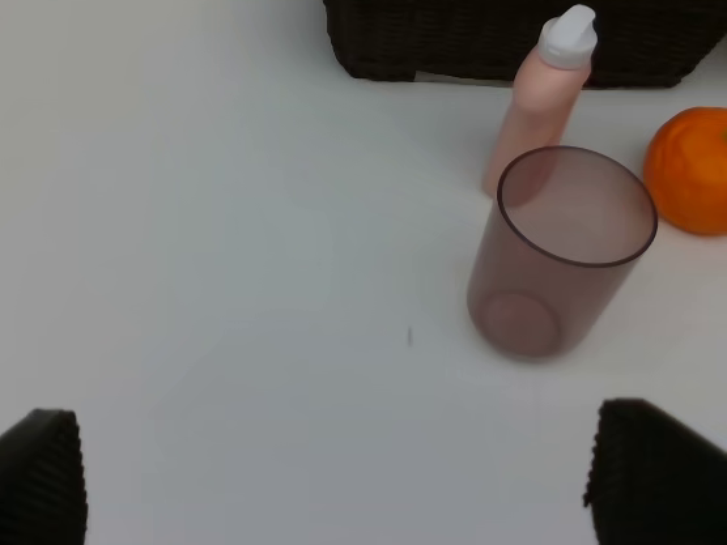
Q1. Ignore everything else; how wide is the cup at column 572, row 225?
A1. Edge to edge, the cup at column 572, row 225 spans 6.3 cm.

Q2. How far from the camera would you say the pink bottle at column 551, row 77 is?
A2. The distance from the camera to the pink bottle at column 551, row 77 comes out to 40.5 cm.

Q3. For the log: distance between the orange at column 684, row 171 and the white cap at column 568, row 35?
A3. The estimated distance from the white cap at column 568, row 35 to the orange at column 684, row 171 is 10.7 cm.

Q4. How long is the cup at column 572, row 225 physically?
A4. A ruler laid along the cup at column 572, row 225 would read about 10.8 cm.

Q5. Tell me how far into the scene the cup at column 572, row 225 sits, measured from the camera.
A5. The distance between the lens and the cup at column 572, row 225 is 38.0 cm.

